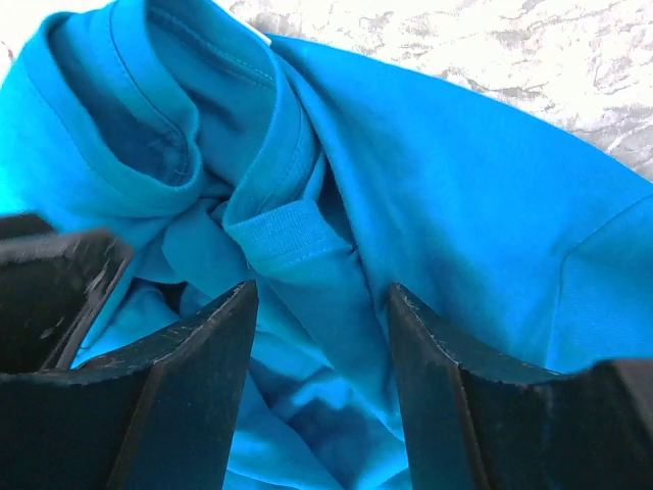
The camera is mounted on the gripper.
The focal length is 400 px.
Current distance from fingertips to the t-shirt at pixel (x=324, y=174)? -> The t-shirt at pixel (x=324, y=174) is 1.8 in away.
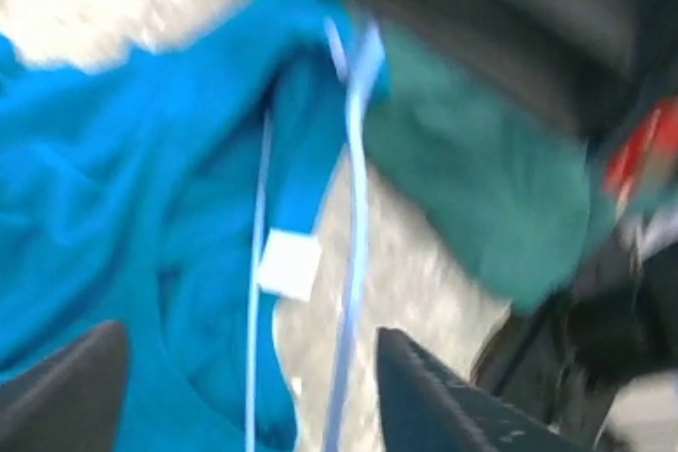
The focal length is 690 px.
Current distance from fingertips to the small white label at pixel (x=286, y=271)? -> The small white label at pixel (x=286, y=271) is 7.0 in away.
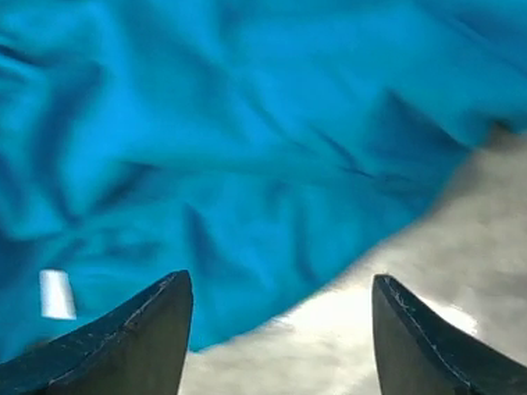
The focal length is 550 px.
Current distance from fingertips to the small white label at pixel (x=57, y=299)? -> The small white label at pixel (x=57, y=299) is 6.8 in away.
